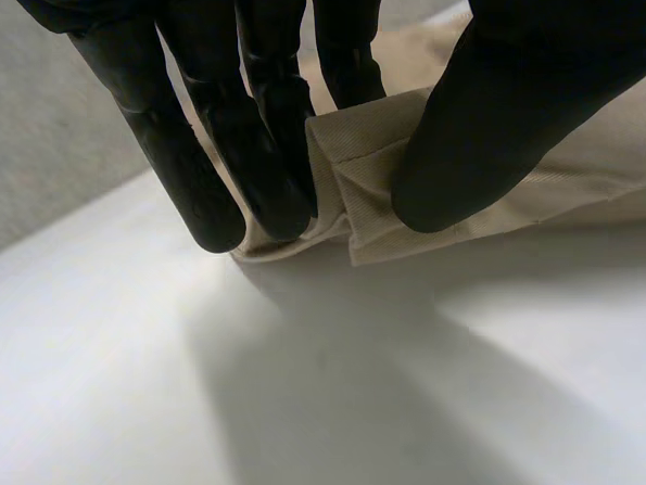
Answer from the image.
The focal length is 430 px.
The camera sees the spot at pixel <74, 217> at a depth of 535 millimeters.
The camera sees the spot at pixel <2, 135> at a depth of 510 millimeters.
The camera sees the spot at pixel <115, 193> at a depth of 554 millimeters.
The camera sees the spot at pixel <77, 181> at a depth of 561 millimeters.
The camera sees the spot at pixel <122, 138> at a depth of 570 millimeters.
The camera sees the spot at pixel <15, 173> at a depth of 527 millimeters.
